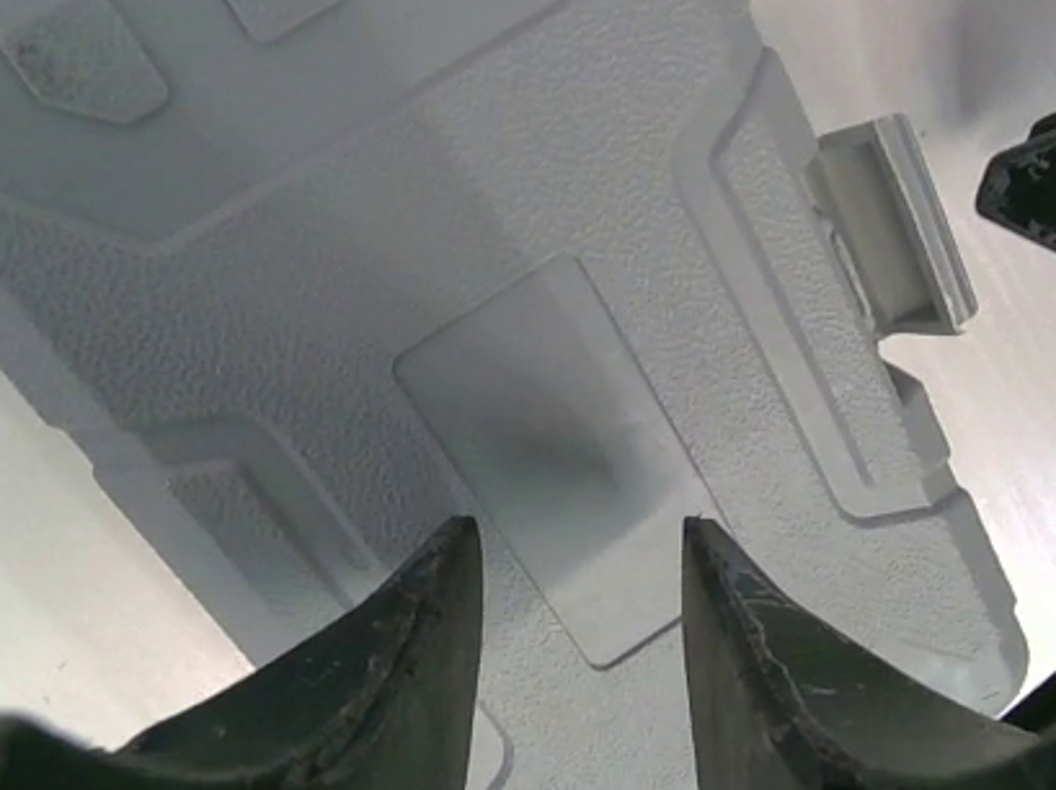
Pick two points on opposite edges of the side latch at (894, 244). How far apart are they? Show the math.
Physical span ≈ 3.8 cm
Endpoints: (851, 128), (928, 333)
Span in pixels = sqrt((928 - 851)^2 + (333 - 128)^2) = 219 px
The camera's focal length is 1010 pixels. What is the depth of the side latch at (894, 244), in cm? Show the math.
Depth = focal length * physical span / span in pixels = 1010 * 3.8 / 219 = 17.5 cm
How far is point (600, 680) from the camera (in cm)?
16.5
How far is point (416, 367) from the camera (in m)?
0.14
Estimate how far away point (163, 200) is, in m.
0.13
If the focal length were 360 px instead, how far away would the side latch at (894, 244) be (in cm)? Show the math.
Depth = focal length * physical span / span in pixels = 360 * 3.8 / 219 = 6.2 cm
